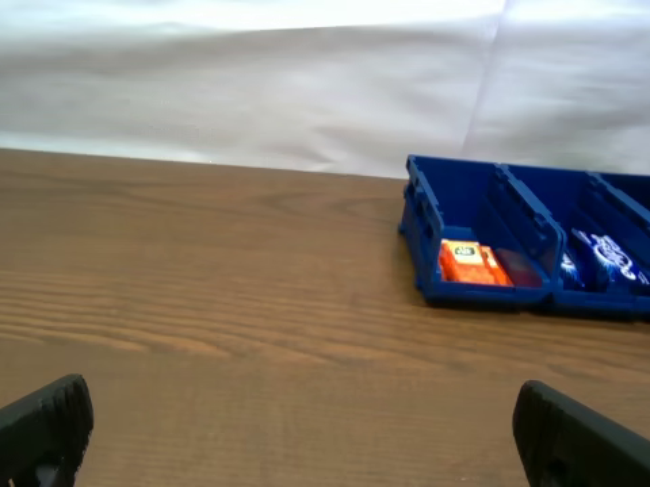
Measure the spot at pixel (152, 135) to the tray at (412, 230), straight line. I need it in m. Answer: 0.381
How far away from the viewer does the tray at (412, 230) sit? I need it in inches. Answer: 17.6
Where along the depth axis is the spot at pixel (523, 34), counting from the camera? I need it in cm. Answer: 52.5
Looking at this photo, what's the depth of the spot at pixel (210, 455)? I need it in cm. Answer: 25.3
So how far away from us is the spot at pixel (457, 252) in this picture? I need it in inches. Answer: 16.2
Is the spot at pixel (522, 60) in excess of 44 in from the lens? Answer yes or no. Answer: no
